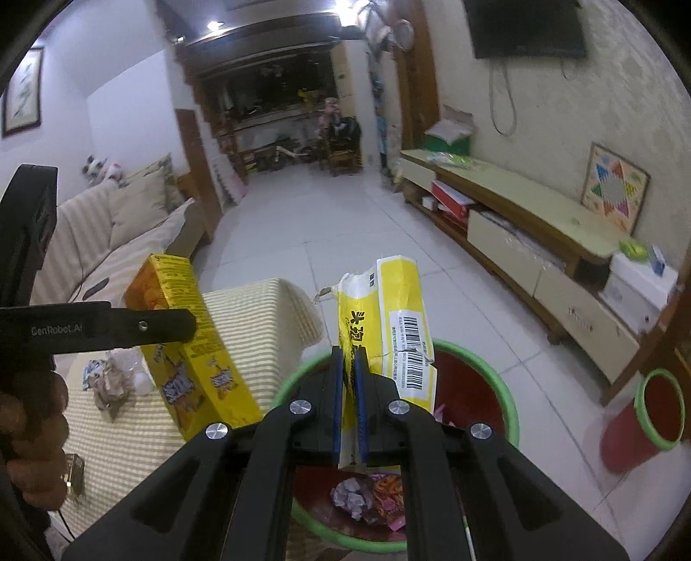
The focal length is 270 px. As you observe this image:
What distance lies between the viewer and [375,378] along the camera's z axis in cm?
9.8

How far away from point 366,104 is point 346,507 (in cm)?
319.7

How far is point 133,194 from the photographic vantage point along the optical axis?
1.210 meters

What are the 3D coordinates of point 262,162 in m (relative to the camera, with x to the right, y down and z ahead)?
(-1.385, -2.140, 3.913)

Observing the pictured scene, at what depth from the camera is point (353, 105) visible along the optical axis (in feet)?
8.034

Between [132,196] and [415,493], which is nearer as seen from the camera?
[415,493]

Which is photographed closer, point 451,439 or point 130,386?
point 451,439

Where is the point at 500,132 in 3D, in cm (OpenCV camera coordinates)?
(87.2, -89.4, 111.2)

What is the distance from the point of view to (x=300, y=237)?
1.679 metres

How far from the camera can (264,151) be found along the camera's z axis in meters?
3.847

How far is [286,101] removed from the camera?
133.55 inches

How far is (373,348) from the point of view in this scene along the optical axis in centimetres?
12.9

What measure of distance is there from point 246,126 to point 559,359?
15.662 feet

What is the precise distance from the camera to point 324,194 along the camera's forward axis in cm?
233.7

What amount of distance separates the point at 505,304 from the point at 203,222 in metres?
1.973

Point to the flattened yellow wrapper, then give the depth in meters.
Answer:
[389, 328], 0.132 meters

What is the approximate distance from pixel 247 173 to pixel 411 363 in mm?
4496

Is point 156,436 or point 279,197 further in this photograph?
point 279,197
